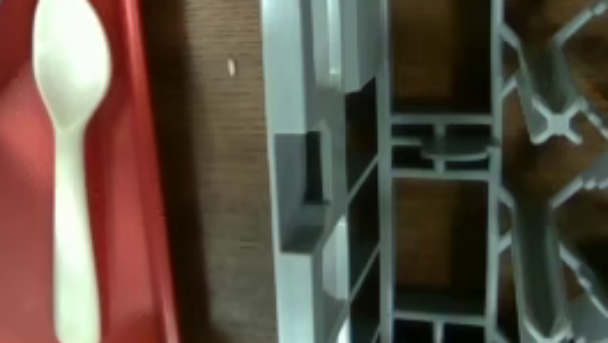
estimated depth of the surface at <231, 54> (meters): 0.27
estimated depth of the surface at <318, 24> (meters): 0.18
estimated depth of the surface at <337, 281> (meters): 0.21
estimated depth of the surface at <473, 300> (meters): 0.27
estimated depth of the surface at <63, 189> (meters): 0.30
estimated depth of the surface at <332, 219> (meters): 0.20
